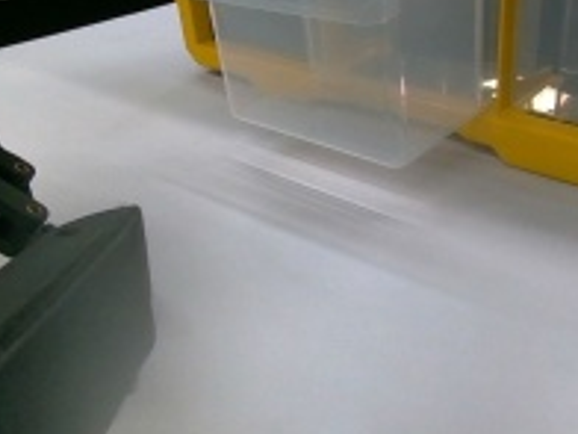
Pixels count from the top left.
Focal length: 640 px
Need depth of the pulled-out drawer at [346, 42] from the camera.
Approximately 257 mm.
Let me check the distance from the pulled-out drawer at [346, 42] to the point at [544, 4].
Approximately 99 mm.
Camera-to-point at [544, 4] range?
Approximately 276 mm.
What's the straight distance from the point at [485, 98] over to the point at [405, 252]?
Approximately 99 mm.
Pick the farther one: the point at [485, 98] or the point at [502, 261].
The point at [485, 98].
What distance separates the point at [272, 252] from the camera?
Approximately 276 mm.
